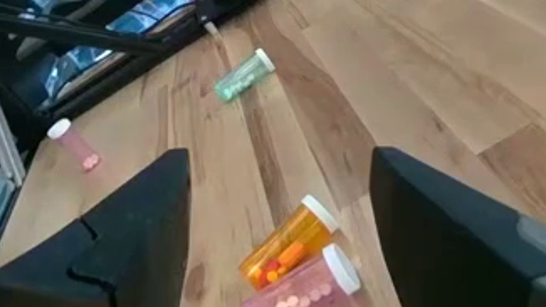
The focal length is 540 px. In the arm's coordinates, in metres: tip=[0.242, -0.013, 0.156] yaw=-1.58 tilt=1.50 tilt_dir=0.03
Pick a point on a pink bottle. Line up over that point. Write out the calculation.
Pink bottle: at (321, 282)
Spot straight below the gripper: below the image
Error right in the image ~ -0.059 m
Error up in the image ~ 0.135 m
Image right, in the arm's axes = (cos(yaw), sin(yaw)) = (cos(-1.58), sin(-1.58)) = (-0.009, -1.000)
Image up, in the arm's axes = (-sin(yaw), cos(yaw)) = (1.000, -0.009)
Move = error right * image right + error up * image up = -0.059 * (-0.009, -1.000) + 0.135 * (1.000, -0.009) = (0.136, 0.058) m
Target = tip + move = (0.242, -0.013) + (0.136, 0.058) = (0.378, 0.045) m
Length of the move = sqrt(0.136**2 + 0.058**2) = 0.148 m
Lined up to begin with (within 0.02 m)? 0.148 >= 0.02, so no
